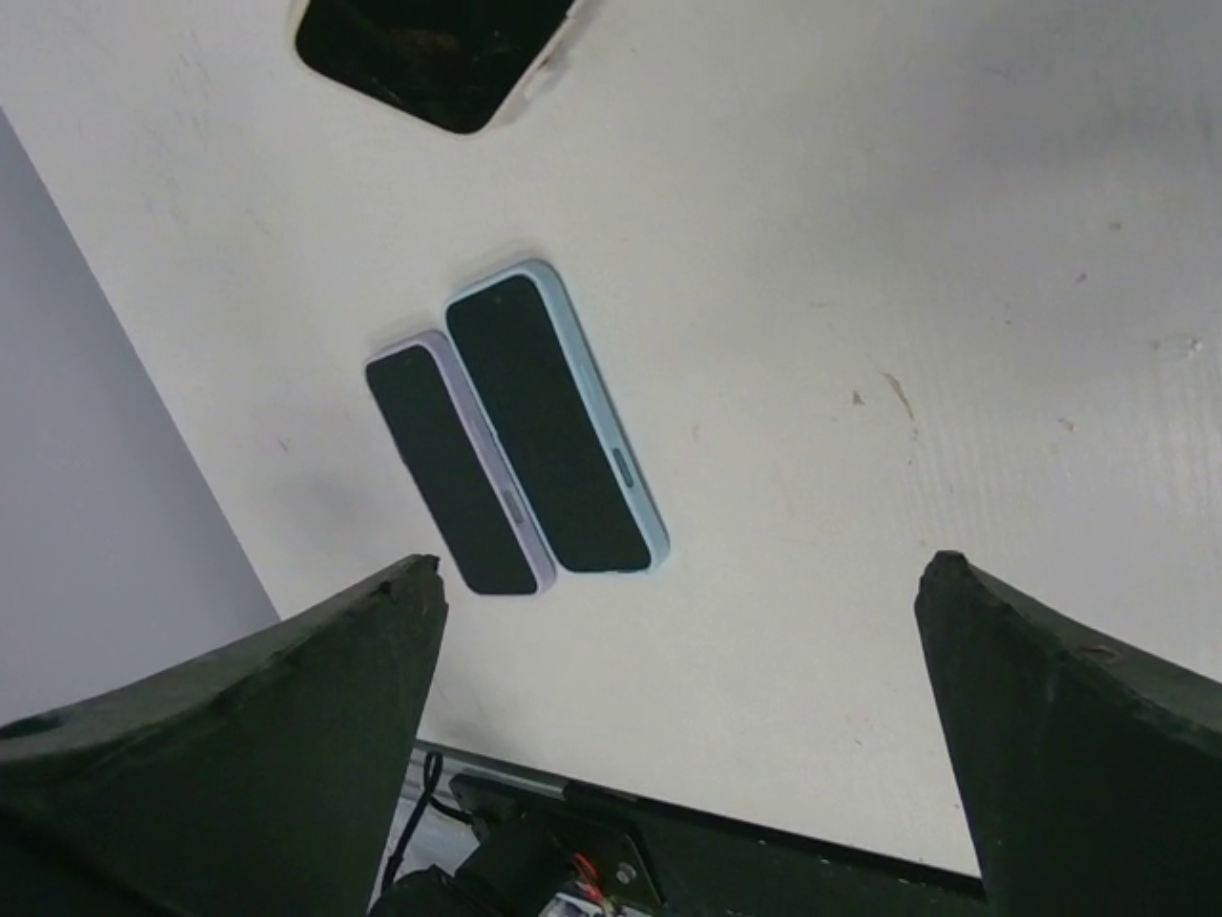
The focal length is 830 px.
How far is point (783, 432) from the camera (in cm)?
32.5
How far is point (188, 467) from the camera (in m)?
0.70
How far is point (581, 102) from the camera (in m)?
0.31
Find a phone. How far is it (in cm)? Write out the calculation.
Location: (510, 316)
Edge pixels: (492, 277), (622, 571)
Apparent size = sqrt((622 - 492)^2 + (571 - 277)^2) = 321 px
Physical size ≈ 14.9 cm
Distance from the camera = focal length * physical size / apparent size = 830 * 14.9 / 321 = 38.5 cm
